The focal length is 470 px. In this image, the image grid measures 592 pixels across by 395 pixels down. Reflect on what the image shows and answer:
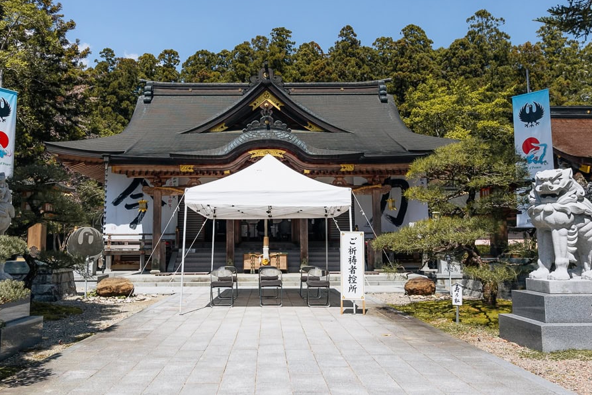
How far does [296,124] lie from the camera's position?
18962 millimetres

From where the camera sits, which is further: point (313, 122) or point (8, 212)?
point (313, 122)

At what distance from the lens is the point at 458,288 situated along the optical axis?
812 centimetres

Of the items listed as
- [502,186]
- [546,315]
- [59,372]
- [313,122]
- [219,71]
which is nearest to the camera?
[59,372]

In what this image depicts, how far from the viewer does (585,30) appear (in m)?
7.90

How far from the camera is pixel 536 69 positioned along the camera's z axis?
118 feet

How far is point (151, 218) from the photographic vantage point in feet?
56.0

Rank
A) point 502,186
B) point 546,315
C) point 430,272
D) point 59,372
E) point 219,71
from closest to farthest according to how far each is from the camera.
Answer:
point 59,372, point 546,315, point 502,186, point 430,272, point 219,71

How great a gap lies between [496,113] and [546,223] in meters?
21.5

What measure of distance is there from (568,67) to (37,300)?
125ft

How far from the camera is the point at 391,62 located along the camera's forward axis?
36778 millimetres

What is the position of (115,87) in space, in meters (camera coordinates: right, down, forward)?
(-14.59, -8.92, 36.72)

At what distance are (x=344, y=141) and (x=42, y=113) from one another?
15522 millimetres

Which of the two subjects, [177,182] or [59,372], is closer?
[59,372]

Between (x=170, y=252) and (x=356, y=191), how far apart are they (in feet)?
23.5

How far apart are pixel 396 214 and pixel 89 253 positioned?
10.9m

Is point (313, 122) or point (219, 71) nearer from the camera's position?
point (313, 122)

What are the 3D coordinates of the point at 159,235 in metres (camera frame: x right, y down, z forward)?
(-4.71, 1.31, 15.91)

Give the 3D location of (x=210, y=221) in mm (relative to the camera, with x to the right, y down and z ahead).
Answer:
(-3611, 1016, 19478)

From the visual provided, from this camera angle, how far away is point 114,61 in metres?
41.3

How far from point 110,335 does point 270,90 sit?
12599 mm

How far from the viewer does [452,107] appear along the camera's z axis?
965 inches

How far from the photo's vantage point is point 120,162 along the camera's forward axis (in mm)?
15496
